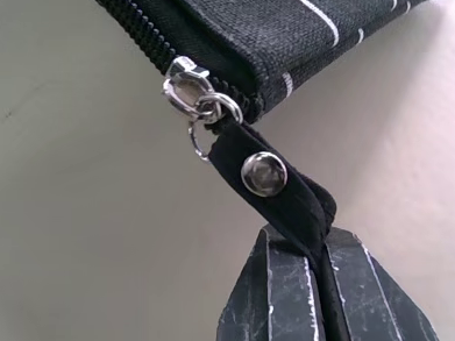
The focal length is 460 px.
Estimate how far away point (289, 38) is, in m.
0.10
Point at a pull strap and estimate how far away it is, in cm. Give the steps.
Location: (301, 211)
Opposite edges: (220, 131), (326, 234)
Size in pixels = √((326 - 220)² + (234 - 131)²) = 148 px
Actual size ≈ 2.6 cm
Depth = focal length × actual size / size in pixels = 460 × 2.6 / 148 = 8.1 cm
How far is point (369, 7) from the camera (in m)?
0.12
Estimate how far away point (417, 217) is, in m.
0.13
